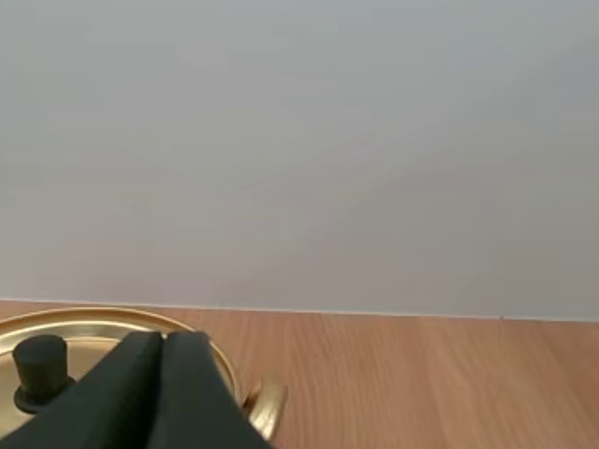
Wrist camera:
- Camera distance of the black knob near [40, 366], in cm? No need to be exact. Return JSON.
- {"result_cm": 28}
- quick check: the spot at [76, 349] or the spot at [573, 434] closer to cam? Return JSON.
- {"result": "spot at [76, 349]"}
- Where along the depth axis is the spot at [563, 232], counting from the camera, in cm? No need to be exact. Return JSON.
- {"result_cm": 49}
- Tell me if the spot at [592, 228] is nearer to the camera than 70 centimetres. Return JSON.
- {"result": true}
